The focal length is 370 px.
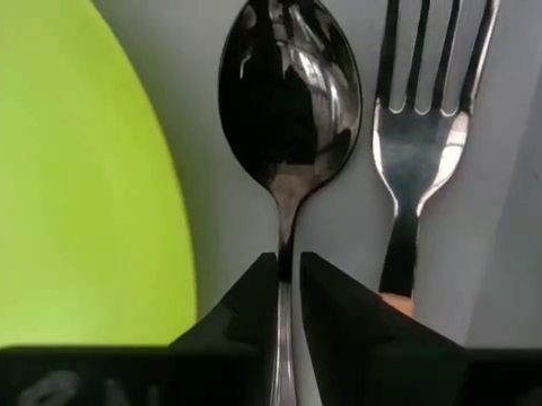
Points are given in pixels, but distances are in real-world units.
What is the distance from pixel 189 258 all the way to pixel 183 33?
72 millimetres

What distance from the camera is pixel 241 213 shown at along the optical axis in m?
0.119

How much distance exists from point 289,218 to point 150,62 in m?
0.068

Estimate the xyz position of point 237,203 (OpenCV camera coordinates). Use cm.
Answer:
(-1.1, 0.0, 11.9)

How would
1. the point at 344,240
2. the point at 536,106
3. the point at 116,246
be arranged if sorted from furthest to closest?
the point at 116,246
the point at 344,240
the point at 536,106

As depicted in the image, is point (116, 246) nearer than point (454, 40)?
No

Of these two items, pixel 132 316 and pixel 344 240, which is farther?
pixel 132 316

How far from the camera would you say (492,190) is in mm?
94

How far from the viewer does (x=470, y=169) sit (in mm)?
95

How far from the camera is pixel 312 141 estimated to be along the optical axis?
100 mm

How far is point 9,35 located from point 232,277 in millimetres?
120

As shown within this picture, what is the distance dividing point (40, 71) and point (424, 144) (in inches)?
5.20

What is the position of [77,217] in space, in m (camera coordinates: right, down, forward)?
(-0.073, 0.005, 0.134)

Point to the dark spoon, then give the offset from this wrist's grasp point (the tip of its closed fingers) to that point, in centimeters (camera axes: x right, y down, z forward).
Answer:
(289, 102), offset (-0.2, -4.6, -1.1)

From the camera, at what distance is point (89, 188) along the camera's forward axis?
0.429ft

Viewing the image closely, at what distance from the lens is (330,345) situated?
3.06 inches

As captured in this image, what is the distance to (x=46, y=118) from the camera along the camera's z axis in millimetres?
132

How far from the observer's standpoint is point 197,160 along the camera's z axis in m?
0.120
